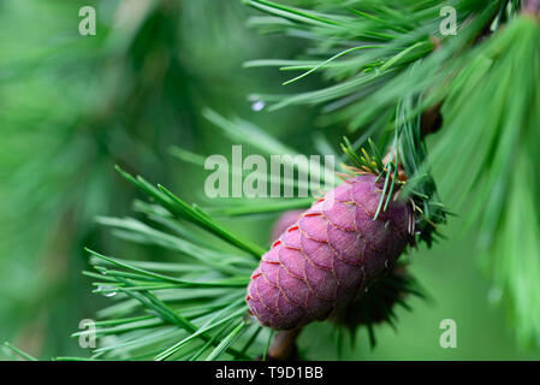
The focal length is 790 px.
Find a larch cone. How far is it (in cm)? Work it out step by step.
Position in the image: (330, 255)
Opposite edges: (256, 317), (397, 197)
Size in pixels = sqrt((397 - 256)**2 + (317 - 197)**2) = 185 px
True size ~ 3.0 cm
Distance = focal length * true size / size in pixels = 790 * 3.0 / 185 = 12.8 cm
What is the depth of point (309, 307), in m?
0.129
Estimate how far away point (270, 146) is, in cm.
16.7
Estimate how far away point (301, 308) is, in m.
0.129
